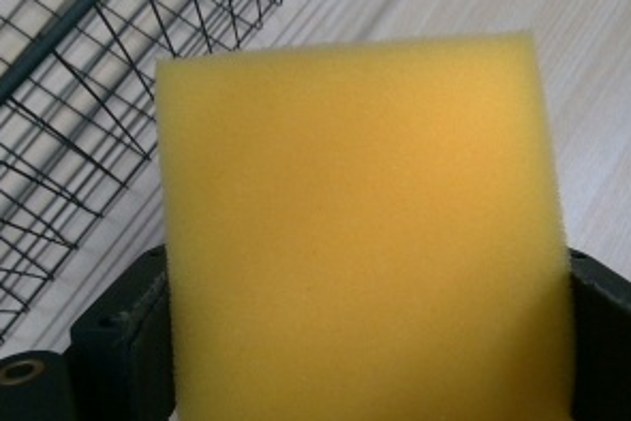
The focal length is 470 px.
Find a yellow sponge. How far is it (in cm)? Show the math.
Pixel: (366, 263)
Edge pixels: (171, 289), (566, 261)
Apparent span = √((566 - 171)² + (289 - 261)²) = 396 px
True span ≈ 7.0 cm
Depth = focal length · true span / apparent span = 470 · 7.0 / 396 = 8.3 cm
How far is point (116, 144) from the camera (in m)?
0.171
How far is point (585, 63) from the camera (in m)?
0.187
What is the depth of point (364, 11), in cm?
18.6
